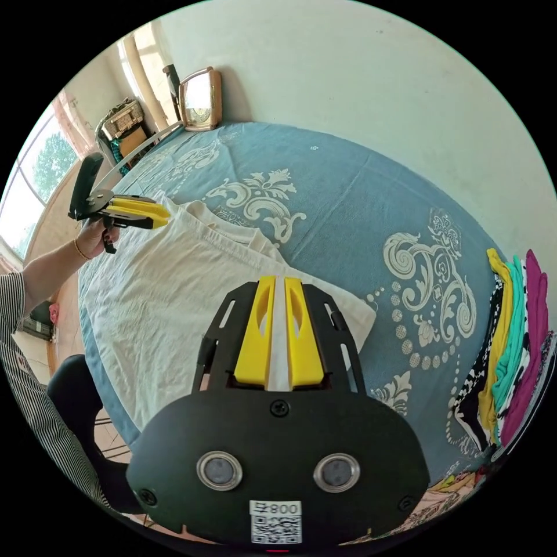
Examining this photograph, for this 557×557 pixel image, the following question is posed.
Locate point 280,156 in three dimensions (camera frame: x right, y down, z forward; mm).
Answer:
(0, -371, 395)

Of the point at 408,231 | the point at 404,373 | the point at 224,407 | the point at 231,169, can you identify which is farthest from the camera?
the point at 231,169

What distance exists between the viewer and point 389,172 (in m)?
0.330

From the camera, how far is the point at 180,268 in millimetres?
288

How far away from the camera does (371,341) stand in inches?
8.23

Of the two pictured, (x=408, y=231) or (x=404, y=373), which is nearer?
(x=404, y=373)

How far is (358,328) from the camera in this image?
0.213 m

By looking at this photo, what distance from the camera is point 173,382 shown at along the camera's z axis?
0.210m

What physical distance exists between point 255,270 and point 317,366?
219 mm

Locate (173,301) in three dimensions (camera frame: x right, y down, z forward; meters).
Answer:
(-0.198, 0.034, 0.265)

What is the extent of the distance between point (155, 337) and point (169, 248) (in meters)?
0.194

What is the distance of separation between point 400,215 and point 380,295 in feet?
0.661

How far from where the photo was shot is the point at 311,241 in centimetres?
28.3

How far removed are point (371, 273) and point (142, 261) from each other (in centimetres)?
49.4

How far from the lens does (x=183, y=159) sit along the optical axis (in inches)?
20.07

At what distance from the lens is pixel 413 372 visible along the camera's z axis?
0.589ft

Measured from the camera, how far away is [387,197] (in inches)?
11.81

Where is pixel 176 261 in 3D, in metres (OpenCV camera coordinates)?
(-0.213, -0.043, 0.296)

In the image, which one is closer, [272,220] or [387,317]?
[387,317]

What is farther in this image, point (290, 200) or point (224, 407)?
point (290, 200)

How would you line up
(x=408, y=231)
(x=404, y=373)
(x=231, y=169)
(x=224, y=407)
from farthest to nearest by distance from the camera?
1. (x=231, y=169)
2. (x=408, y=231)
3. (x=404, y=373)
4. (x=224, y=407)

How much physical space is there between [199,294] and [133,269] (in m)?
0.237

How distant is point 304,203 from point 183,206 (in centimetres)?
31.6
